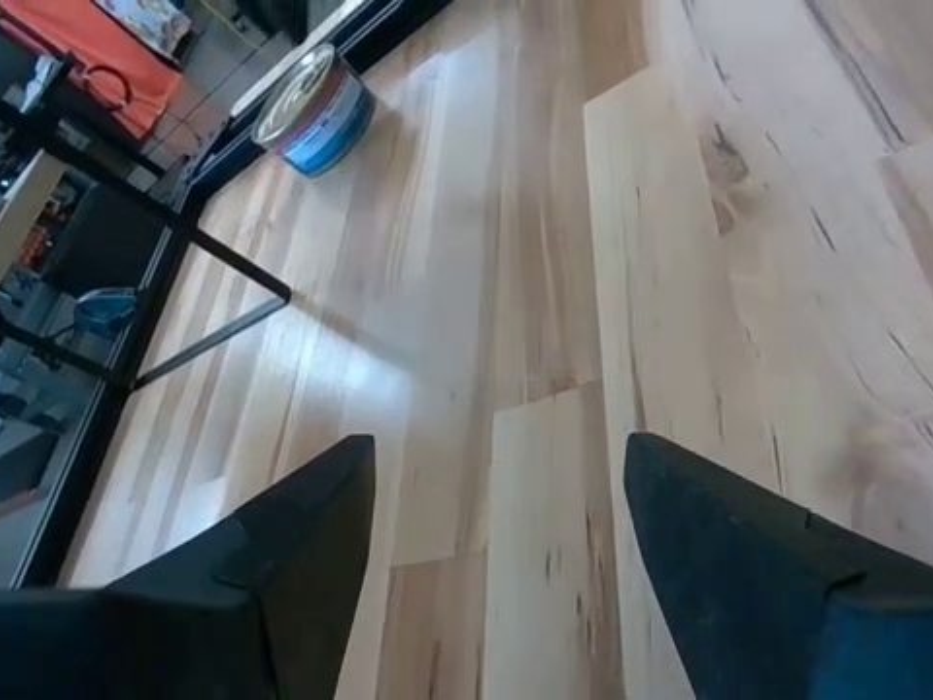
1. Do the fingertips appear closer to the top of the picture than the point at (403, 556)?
Yes.
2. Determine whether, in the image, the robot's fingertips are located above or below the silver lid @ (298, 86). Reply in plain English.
In the image, the robot's fingertips are below the silver lid @ (298, 86).
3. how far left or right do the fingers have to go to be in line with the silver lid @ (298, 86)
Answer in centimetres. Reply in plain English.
The TCP must translate sideways to align with the silver lid @ (298, 86), by 11.7 centimetres left.
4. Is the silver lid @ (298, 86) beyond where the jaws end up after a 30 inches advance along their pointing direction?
no
